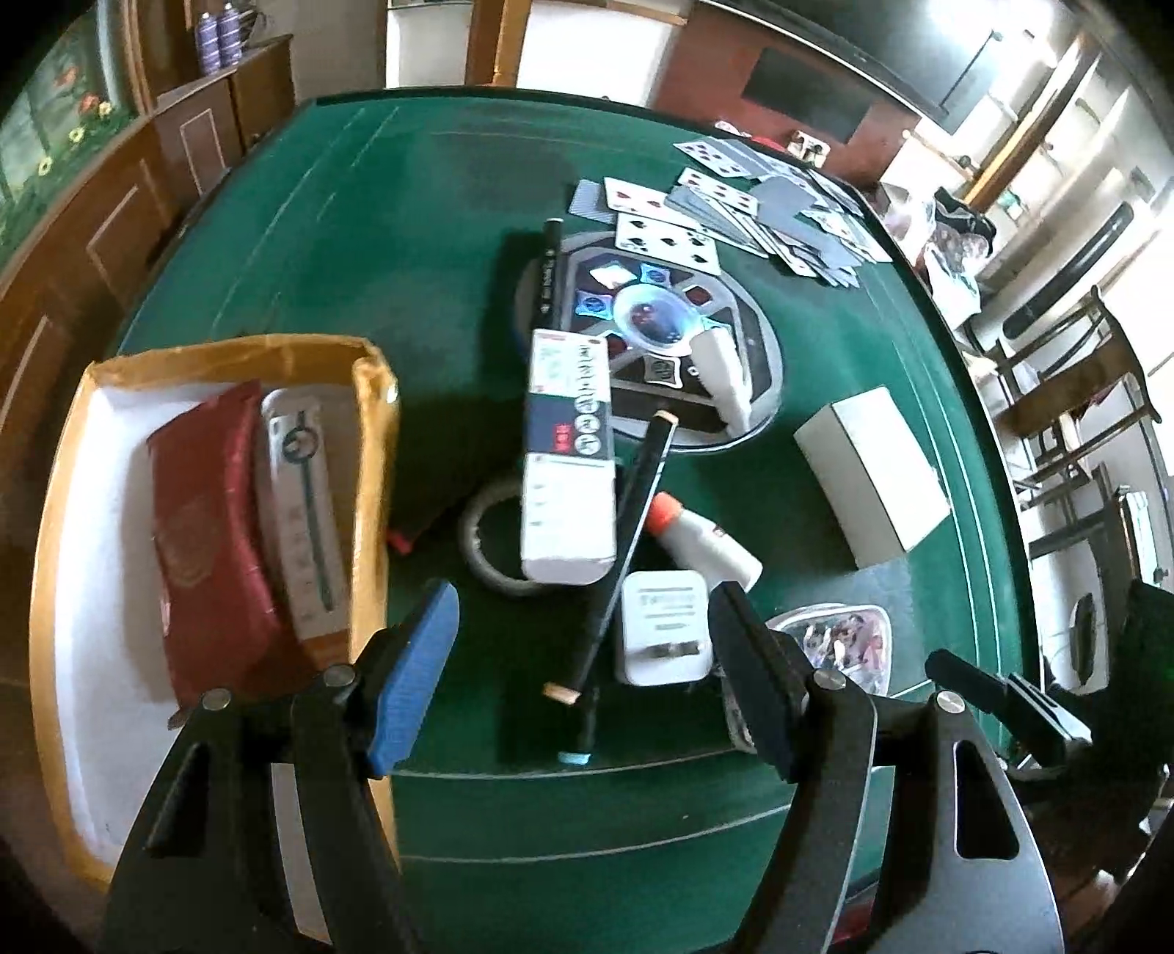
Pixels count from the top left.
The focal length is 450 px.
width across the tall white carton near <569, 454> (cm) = 4
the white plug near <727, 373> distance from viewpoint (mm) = 253
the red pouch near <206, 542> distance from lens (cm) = 15
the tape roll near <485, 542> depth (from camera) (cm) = 21
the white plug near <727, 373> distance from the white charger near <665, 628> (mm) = 151
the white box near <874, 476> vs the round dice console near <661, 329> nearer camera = white box
